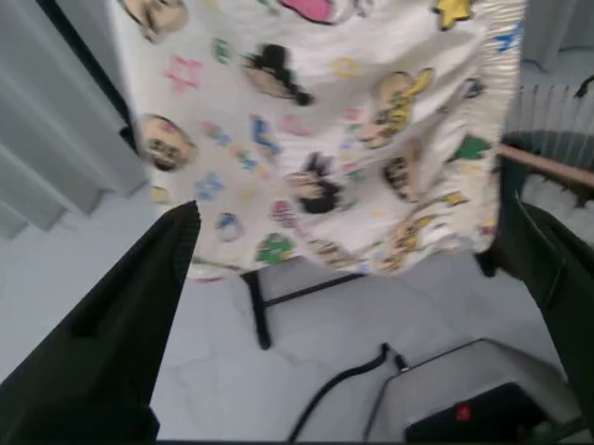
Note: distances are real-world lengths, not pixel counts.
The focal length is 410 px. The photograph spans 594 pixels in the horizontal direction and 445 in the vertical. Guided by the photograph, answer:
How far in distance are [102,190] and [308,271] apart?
974mm

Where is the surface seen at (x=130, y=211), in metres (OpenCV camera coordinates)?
(-0.660, -0.040, 1.629)

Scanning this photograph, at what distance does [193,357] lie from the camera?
124.8 centimetres

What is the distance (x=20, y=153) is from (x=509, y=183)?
4.945ft

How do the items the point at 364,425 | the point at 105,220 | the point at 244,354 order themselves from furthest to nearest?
1. the point at 105,220
2. the point at 244,354
3. the point at 364,425

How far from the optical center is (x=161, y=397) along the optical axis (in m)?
1.191

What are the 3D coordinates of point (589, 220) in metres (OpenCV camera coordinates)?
(0.622, -0.004, 0.808)

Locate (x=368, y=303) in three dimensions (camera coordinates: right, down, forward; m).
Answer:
(0.223, 0.253, 1.230)

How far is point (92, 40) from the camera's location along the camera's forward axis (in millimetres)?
1188

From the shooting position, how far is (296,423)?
1.083 meters

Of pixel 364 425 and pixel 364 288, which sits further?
pixel 364 288

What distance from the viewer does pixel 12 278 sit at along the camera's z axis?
1570mm

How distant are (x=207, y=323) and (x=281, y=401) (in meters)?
0.352

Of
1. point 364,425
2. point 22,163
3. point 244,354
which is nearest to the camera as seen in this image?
point 364,425

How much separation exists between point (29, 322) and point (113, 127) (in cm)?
74.8

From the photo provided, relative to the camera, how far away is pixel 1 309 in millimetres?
1503

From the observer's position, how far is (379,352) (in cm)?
114.4

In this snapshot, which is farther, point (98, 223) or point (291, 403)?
point (98, 223)

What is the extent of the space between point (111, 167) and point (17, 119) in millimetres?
328

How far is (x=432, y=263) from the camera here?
125.0cm

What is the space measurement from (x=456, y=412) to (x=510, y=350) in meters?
0.185

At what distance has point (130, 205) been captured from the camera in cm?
164.5

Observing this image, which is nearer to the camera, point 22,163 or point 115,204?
point 22,163
